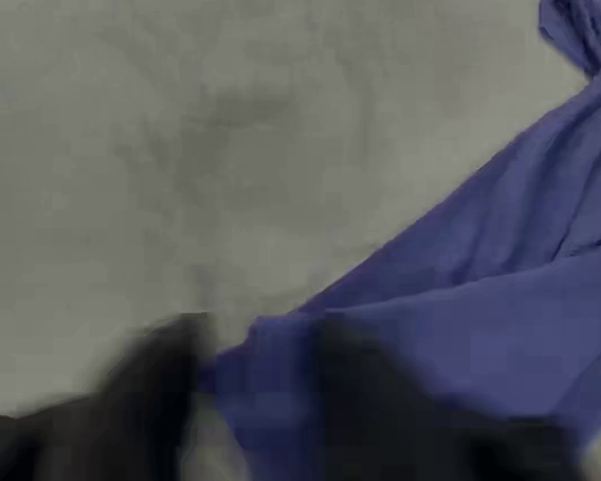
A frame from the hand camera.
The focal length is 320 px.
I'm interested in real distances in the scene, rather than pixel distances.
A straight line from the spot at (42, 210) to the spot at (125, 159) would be 0.054 m long.
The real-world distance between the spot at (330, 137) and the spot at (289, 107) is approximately 0.026 m.
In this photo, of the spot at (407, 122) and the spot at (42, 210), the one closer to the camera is the spot at (42, 210).
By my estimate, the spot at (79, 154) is 0.139 m from the camera.
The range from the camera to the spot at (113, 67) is 0.149 m.
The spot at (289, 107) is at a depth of 0.154 m.
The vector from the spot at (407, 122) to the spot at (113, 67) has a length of 0.175 m.
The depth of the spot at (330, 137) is 0.156 m.
